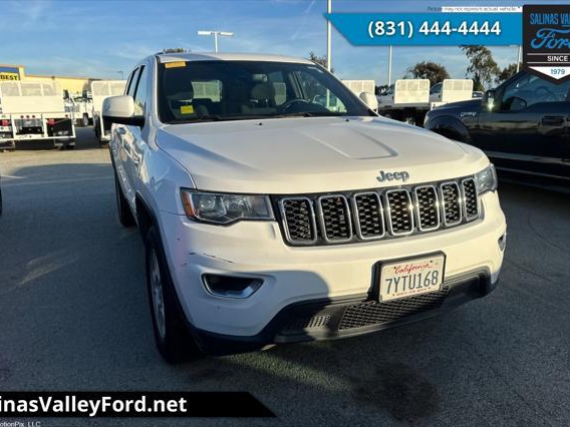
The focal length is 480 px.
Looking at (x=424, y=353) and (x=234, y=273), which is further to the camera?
(x=424, y=353)

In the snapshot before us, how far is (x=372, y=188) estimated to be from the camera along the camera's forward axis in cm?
218

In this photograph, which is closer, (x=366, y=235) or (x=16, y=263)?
(x=366, y=235)

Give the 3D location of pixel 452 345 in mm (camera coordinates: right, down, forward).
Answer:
(1004, 793, 2890)

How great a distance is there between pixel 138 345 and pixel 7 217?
14.5 ft

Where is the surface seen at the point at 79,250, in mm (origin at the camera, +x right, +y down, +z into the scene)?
(-2064, 368, 4782)

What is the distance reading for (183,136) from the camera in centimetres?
267

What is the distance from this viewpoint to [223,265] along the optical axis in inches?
79.2

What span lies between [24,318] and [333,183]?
2514 millimetres

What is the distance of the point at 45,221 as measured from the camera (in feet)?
19.6

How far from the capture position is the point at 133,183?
3.45 m

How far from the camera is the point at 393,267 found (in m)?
2.13

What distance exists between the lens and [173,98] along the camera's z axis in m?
3.30

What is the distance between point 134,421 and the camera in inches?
89.9

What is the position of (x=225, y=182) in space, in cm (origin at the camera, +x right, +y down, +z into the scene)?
(-26, -13, 209)

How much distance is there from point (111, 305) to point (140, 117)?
1376mm

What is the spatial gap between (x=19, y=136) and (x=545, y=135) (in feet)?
46.1

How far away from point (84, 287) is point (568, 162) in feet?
17.3

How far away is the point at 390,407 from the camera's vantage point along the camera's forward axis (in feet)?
7.63

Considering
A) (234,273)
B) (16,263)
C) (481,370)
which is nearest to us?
(234,273)

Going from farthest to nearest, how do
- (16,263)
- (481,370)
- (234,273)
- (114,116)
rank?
(16,263) → (114,116) → (481,370) → (234,273)

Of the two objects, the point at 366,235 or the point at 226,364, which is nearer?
the point at 366,235

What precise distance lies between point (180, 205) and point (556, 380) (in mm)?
2141
